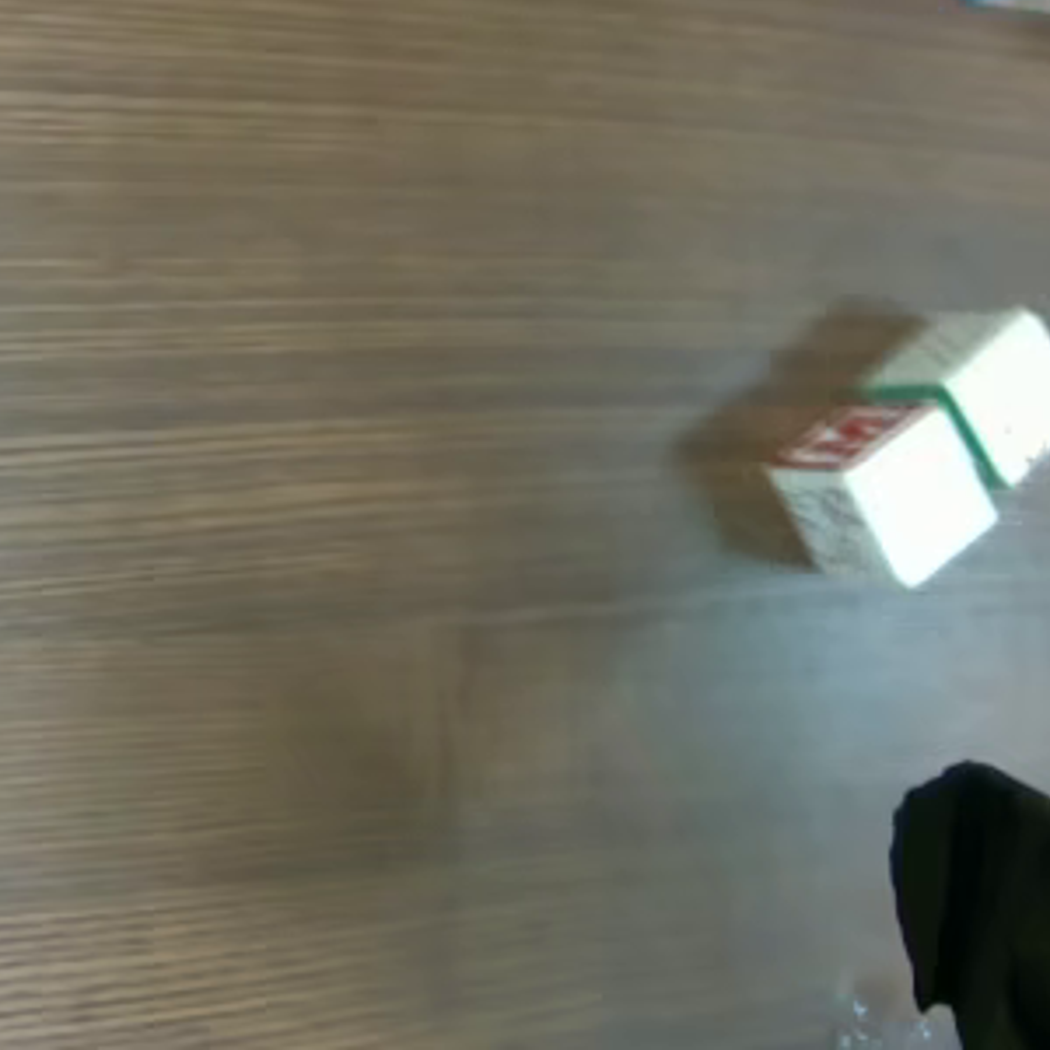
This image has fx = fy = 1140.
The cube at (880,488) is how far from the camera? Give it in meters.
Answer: Maybe 0.243 m.
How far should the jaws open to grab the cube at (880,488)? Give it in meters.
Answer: Something like 0.040 m.
